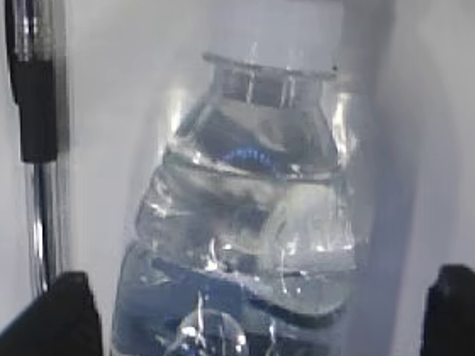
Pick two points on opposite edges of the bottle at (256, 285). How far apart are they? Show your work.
True span ≈ 5.8 cm
Edge pixels: (120, 261), (348, 302)
Apparent span = sqrt((348 - 120)^2 + (302 - 261)^2) = 232 px
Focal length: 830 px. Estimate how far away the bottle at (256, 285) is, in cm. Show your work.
Depth = focal length * true span / apparent span = 830 * 5.8 / 232 = 20.8 cm
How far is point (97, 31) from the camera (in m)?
0.243
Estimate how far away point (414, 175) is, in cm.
23.1
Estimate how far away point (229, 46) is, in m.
0.195
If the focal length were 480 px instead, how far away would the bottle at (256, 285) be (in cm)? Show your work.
Depth = focal length * true span / apparent span = 480 * 5.8 / 232 = 12.0 cm
